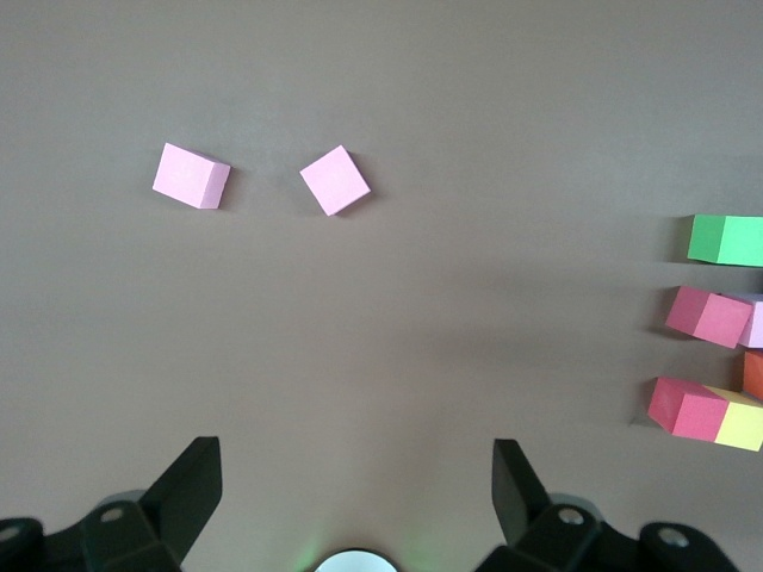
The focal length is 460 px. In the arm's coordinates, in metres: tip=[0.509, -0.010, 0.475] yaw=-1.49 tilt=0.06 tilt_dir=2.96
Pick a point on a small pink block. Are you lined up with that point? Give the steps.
Small pink block: at (332, 178)
Where the gripper would land: (383, 285)
Offset right in the picture: about -0.059 m
Offset up in the picture: about 0.141 m
Picture right, in the arm's axes = (cos(yaw), sin(yaw)) = (cos(-1.49), sin(-1.49)) = (0.081, -0.997)
Picture up, in the arm's axes = (-sin(yaw), cos(yaw)) = (0.997, 0.081)
Move = offset right * picture right + offset up * picture up = -0.059 * (0.081, -0.997) + 0.141 * (0.997, 0.081) = (0.136, 0.070) m
Target = tip + move = (0.509, -0.010) + (0.136, 0.070) = (0.645, 0.060) m
Distance to move = sqrt(0.136^2 + 0.070^2) = 0.153 m
Lined up (within 0.02 m)? 0.153 >= 0.02, so no
